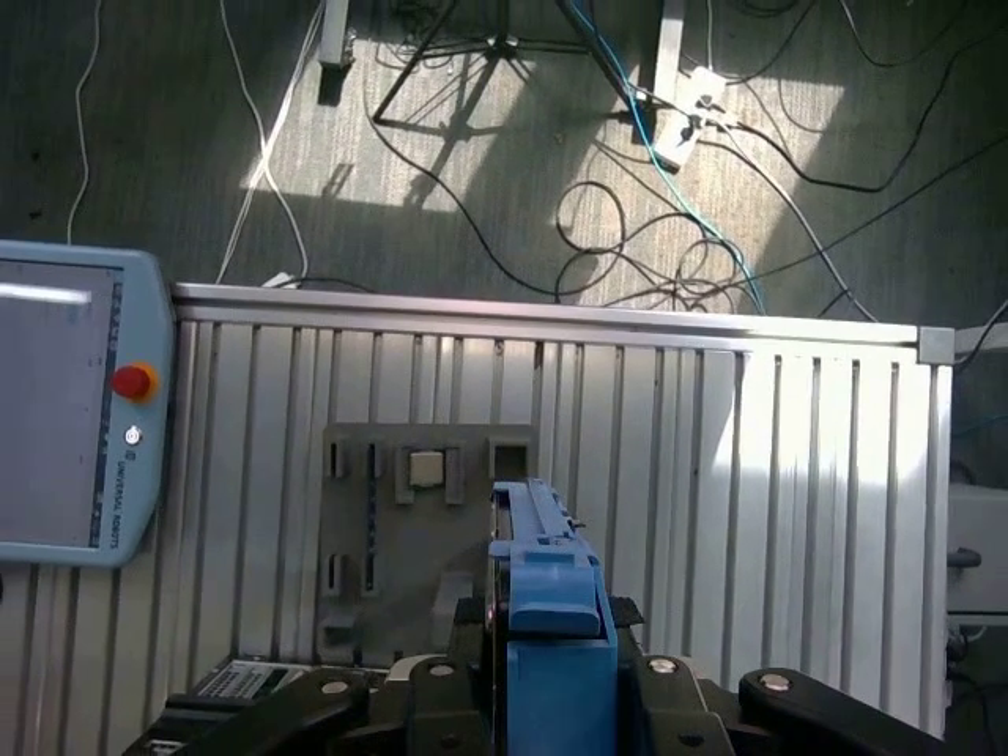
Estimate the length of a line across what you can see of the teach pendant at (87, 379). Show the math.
Physical span ≈ 29.8 cm
Opposite edges: (87, 246), (87, 566)
Apparent span = 566 - 246 = 320 px
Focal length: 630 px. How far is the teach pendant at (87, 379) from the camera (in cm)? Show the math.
Depth = focal length · physical span / apparent span = 630 · 29.8 / 320 = 58.7 cm
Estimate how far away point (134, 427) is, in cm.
57.3
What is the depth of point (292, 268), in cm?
147.0
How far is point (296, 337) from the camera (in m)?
0.616
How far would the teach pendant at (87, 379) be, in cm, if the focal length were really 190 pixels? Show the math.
Depth = focal length · physical span / apparent span = 190 · 29.8 / 320 = 17.7 cm
